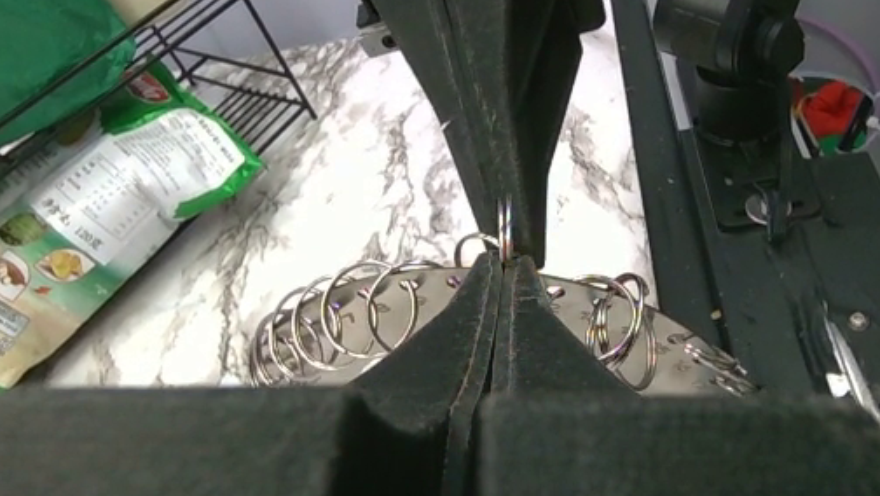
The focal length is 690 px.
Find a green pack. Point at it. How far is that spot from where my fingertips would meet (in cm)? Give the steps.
Where the fingertips would meet: pixel (506, 271), depth ≈ 14.9 cm
Green pack: pixel (70, 227), depth ≈ 47.1 cm
Ahead = object depth - fingertip depth = 47.1 - 14.9 = 32.2 cm
Right of the fingertips ≈ -31.7 cm
Down from the fingertips ≈ 1.1 cm
Straight-line distance = √(ahead² + right² + down²) = √(32.2² + (-31.7)² + 1.1²) = 45.2 cm
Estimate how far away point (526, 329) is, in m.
0.100
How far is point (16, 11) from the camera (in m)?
0.434
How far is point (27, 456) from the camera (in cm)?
3.1
